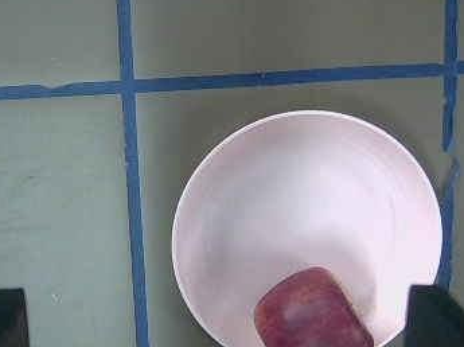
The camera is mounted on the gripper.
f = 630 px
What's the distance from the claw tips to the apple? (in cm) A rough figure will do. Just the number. 29
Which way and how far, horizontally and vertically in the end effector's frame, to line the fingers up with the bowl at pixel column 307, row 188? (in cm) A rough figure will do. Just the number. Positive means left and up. (-9, -5)
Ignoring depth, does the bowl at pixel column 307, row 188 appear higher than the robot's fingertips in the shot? yes
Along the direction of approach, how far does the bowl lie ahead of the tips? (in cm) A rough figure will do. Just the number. 31
